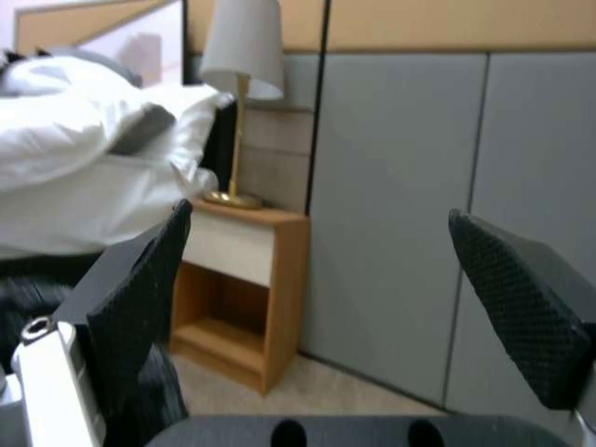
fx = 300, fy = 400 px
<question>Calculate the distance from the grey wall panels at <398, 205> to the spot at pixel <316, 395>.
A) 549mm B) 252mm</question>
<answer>A) 549mm</answer>
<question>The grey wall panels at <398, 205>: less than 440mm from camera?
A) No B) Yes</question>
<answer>A) No</answer>
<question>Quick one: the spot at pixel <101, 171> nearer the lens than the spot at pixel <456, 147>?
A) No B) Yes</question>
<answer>B) Yes</answer>
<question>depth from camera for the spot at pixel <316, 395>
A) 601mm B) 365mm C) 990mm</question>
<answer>C) 990mm</answer>
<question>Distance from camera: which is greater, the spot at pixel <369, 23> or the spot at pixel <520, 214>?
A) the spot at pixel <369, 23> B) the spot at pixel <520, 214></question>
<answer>A) the spot at pixel <369, 23></answer>
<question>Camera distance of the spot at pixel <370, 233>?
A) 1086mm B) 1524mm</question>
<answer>A) 1086mm</answer>
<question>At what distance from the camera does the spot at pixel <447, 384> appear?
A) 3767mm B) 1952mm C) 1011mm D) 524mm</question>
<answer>C) 1011mm</answer>
